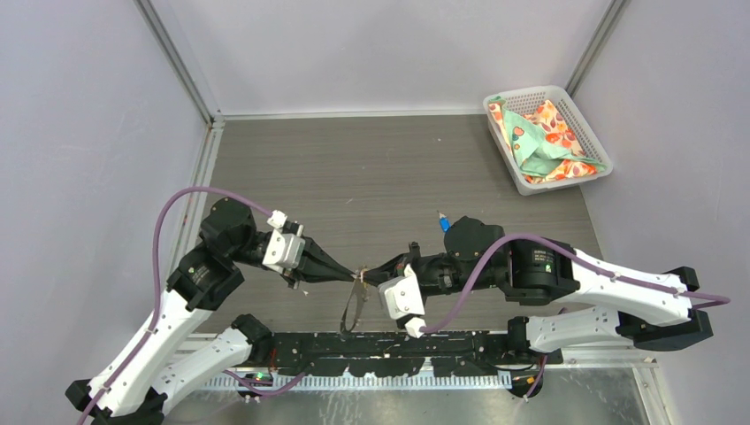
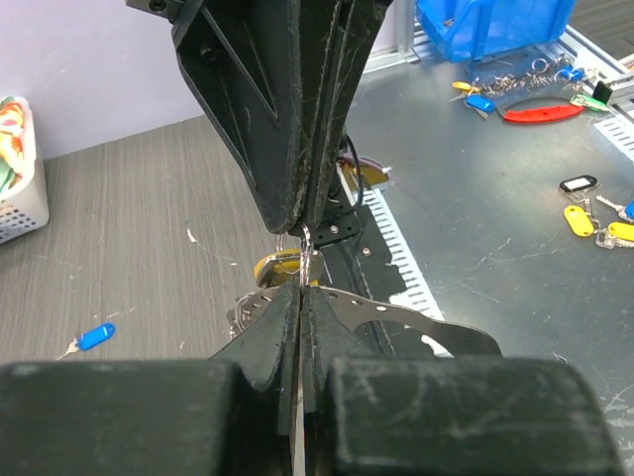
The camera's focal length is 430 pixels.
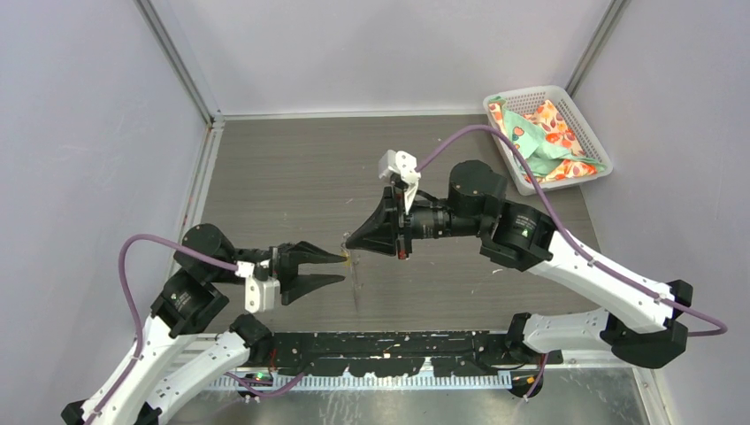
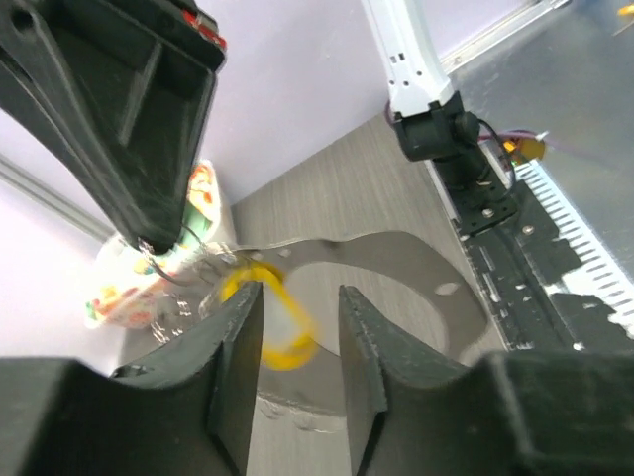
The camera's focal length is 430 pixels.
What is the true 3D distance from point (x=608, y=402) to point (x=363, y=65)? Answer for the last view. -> My estimate is 83.5 centimetres.
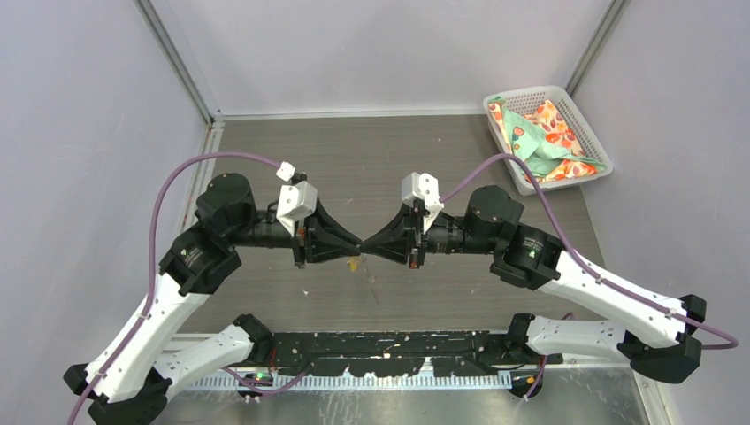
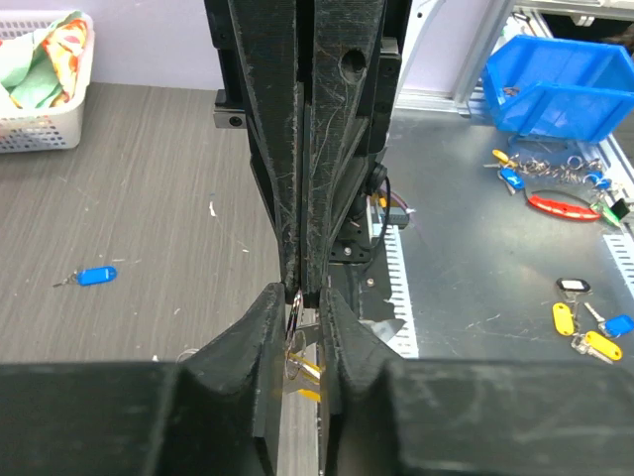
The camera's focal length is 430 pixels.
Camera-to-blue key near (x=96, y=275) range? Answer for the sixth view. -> That's 55.0 centimetres.
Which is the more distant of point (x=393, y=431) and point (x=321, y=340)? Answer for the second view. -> That's point (x=321, y=340).
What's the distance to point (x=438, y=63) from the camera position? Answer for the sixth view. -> It's about 81.1 centimetres away.
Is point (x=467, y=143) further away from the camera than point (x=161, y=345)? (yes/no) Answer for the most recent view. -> Yes
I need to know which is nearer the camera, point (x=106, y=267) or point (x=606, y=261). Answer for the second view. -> Should be point (x=606, y=261).
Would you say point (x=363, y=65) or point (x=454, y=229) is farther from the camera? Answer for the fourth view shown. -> That's point (x=363, y=65).
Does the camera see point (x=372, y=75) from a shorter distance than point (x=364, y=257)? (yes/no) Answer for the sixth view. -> Yes
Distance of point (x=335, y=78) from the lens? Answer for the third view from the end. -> 81.0 centimetres, roughly.
